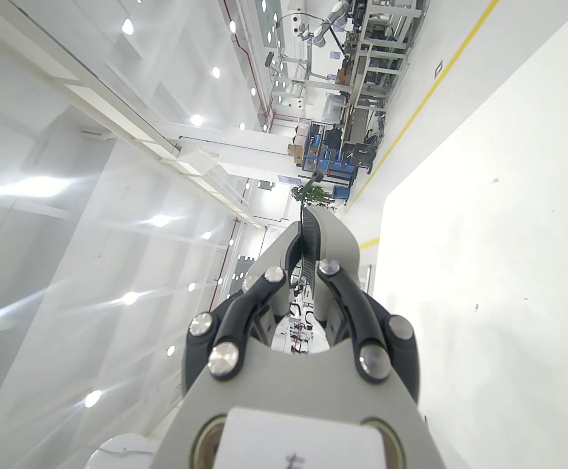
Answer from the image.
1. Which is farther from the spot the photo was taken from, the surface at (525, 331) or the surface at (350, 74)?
The surface at (350, 74).
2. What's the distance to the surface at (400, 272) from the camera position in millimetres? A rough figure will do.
575 mm.
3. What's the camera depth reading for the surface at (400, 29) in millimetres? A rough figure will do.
2933 mm.
